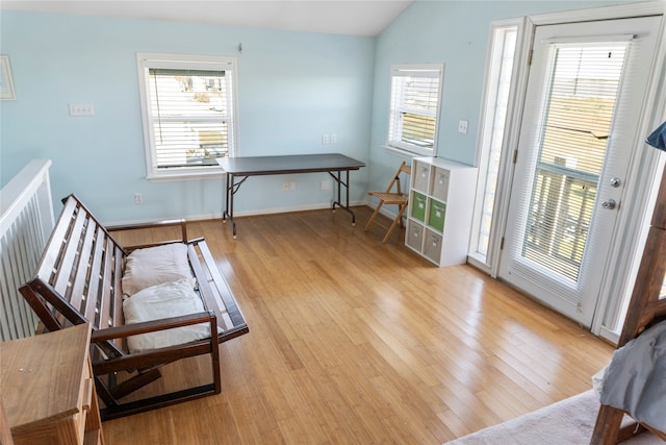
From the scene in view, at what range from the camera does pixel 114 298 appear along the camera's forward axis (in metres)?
2.42

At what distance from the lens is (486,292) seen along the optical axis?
355 cm

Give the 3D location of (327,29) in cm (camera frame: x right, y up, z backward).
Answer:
(-6, 212, -496)

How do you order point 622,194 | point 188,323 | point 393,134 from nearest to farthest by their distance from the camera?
1. point 188,323
2. point 622,194
3. point 393,134

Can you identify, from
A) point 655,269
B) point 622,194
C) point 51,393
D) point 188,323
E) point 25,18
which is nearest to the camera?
point 51,393

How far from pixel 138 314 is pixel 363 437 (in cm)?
125

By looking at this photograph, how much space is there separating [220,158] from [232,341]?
8.52ft

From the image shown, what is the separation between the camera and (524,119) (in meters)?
3.35

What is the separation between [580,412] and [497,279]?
156 centimetres

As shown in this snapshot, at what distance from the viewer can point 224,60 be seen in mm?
4680

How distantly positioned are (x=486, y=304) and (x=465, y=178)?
1.10 meters

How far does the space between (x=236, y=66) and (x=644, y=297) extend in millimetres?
4210

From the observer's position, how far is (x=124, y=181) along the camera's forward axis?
4.66 m

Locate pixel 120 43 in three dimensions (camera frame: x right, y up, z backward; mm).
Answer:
(-2022, 1700, -4281)

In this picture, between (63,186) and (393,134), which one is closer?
(63,186)

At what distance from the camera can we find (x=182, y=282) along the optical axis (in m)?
2.59

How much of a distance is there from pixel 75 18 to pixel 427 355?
4.17 m

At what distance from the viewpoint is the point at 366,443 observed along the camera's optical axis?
205cm

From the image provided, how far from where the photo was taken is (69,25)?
13.4 feet

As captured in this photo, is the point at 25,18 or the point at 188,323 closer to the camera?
the point at 188,323

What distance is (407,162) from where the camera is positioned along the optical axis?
4938 mm

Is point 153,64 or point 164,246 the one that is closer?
point 164,246

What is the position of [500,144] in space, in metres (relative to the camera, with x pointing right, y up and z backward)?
(1.40, 0.66, -3.79)
